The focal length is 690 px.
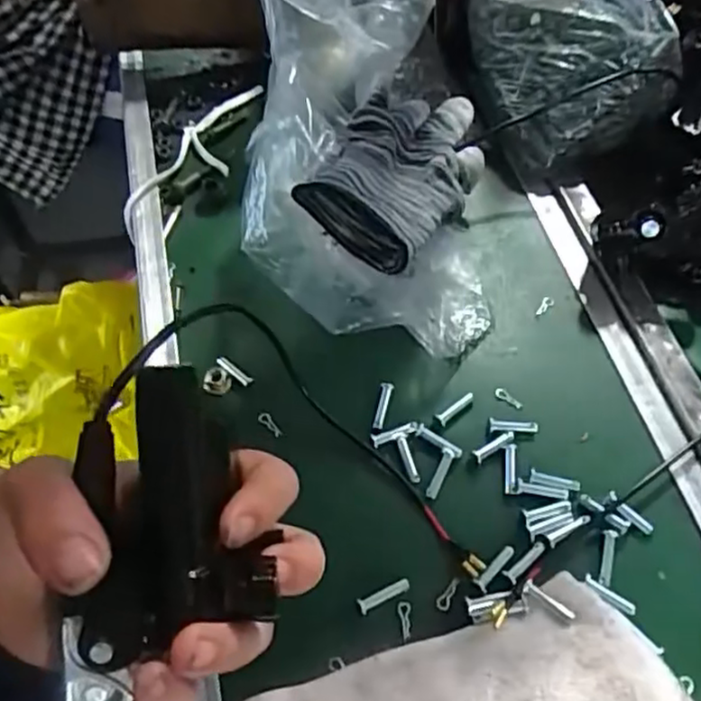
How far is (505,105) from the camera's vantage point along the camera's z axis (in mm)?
480

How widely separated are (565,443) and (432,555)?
99mm

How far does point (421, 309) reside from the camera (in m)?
0.385

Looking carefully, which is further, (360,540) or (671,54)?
(671,54)

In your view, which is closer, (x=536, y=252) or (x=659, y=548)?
(x=659, y=548)

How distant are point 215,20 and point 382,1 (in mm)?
137

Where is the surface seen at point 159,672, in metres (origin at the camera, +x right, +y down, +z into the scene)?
(-0.053, 0.091, 0.195)

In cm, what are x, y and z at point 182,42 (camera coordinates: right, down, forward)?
(-13.4, -24.7, 56.1)

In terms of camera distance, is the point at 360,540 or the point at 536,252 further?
the point at 536,252

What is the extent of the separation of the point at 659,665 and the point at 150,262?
1.181 ft

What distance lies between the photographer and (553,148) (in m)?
0.470

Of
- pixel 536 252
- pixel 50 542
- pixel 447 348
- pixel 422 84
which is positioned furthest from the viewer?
pixel 422 84

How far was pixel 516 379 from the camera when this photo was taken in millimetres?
404

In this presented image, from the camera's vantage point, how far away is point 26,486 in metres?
0.202

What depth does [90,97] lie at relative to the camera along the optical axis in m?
0.764

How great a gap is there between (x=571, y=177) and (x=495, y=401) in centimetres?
19.3

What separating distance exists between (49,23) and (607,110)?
58.3cm

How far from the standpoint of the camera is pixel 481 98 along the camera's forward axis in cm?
50.1

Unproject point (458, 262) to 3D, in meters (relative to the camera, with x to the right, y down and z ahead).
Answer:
(0.067, -0.054, 0.418)

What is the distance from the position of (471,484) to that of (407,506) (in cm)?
3.7

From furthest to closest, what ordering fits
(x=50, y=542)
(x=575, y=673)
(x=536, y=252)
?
1. (x=536, y=252)
2. (x=575, y=673)
3. (x=50, y=542)

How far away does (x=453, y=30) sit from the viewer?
0.552 metres

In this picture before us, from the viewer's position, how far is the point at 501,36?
1.594 feet
